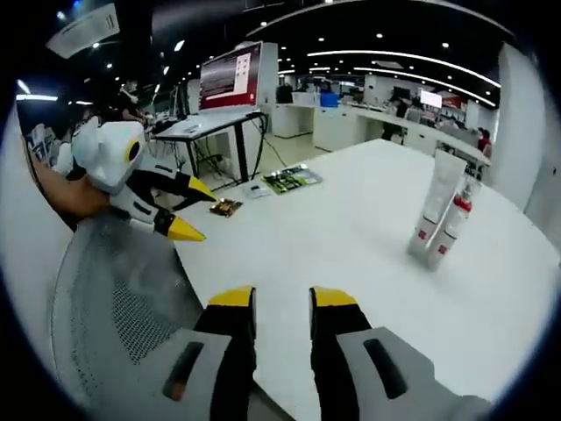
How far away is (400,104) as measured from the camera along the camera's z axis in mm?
2603

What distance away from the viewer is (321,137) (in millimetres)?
2888

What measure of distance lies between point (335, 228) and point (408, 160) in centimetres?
63.4

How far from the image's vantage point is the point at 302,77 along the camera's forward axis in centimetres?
469.2

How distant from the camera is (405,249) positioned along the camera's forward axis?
11.31 inches

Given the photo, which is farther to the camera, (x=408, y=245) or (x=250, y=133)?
(x=250, y=133)

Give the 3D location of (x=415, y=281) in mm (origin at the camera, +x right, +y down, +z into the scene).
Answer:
(218, 122, 229)

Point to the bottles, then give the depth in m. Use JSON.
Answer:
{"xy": [441, 221], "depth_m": 0.214}

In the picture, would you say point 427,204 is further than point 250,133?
No

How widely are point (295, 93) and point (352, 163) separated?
315.7cm

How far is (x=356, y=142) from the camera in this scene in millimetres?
2565

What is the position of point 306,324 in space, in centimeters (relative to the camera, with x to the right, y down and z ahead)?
(3.1, 14.8, 20.0)

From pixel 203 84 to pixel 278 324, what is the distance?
0.83m

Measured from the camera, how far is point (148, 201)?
7.32 inches

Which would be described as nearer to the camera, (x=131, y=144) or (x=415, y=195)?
(x=131, y=144)

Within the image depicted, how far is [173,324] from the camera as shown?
18.6 centimetres

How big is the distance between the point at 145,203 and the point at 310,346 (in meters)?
0.26

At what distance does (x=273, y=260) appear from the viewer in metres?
0.29
